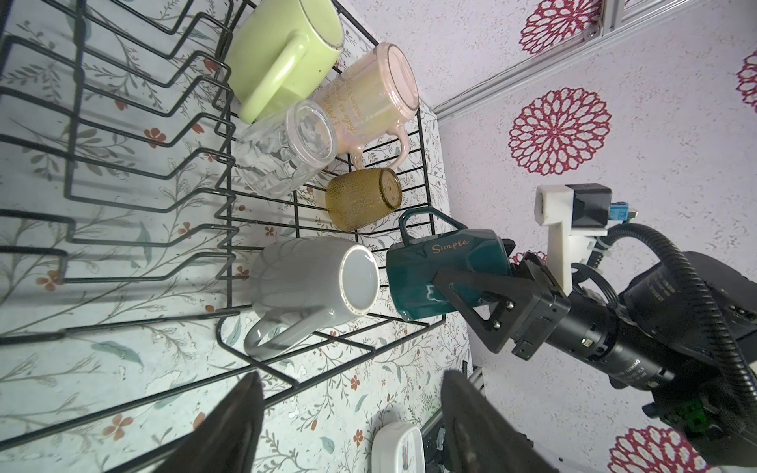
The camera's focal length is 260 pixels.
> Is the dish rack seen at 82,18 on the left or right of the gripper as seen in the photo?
Left.
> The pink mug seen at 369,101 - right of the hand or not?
Yes.
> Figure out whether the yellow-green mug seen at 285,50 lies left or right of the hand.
Left.
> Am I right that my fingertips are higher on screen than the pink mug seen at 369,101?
No.
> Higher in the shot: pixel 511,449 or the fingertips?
The fingertips.
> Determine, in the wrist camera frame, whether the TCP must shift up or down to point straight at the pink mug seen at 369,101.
Up.
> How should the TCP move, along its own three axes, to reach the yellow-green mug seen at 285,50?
Left 2.4 inches, up 4.6 inches, forward 7.6 inches.
